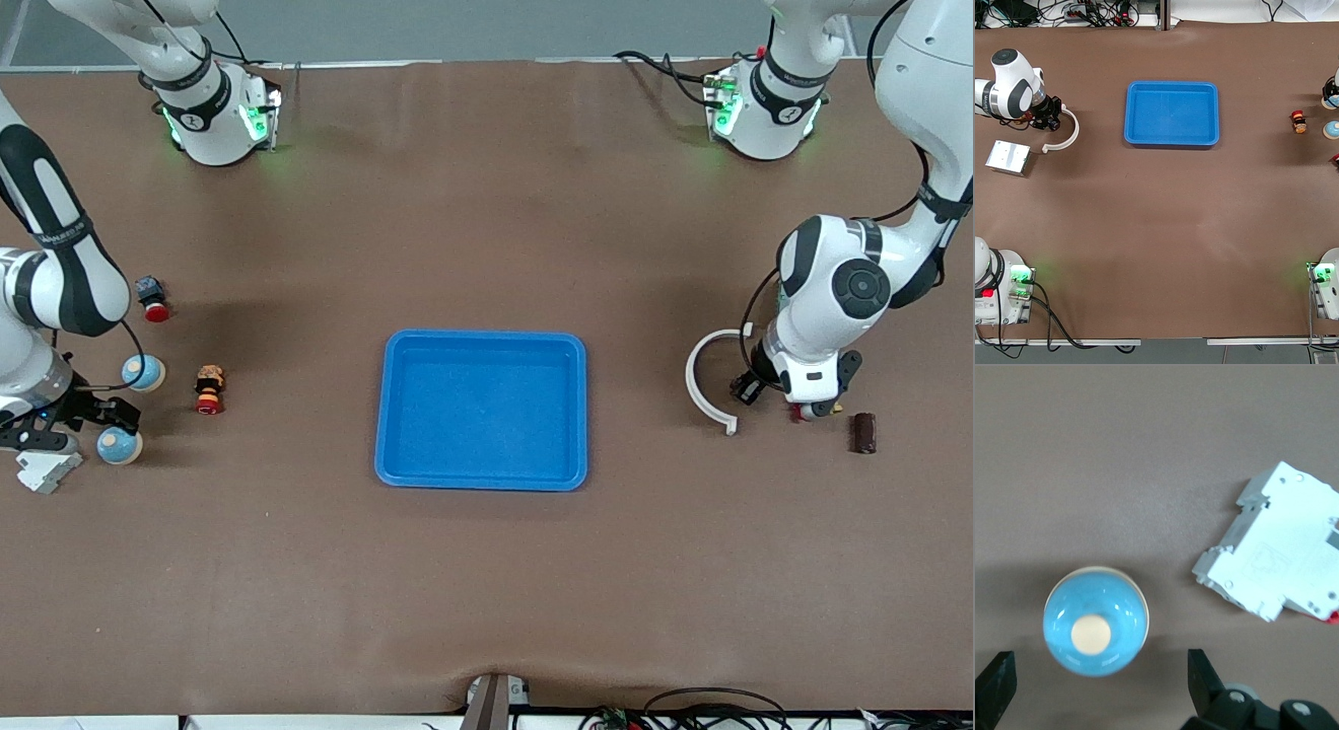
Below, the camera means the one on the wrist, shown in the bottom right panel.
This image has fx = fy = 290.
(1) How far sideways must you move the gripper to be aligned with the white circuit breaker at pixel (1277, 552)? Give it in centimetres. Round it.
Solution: 9 cm right.
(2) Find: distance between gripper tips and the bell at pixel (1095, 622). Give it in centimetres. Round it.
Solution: 3 cm.
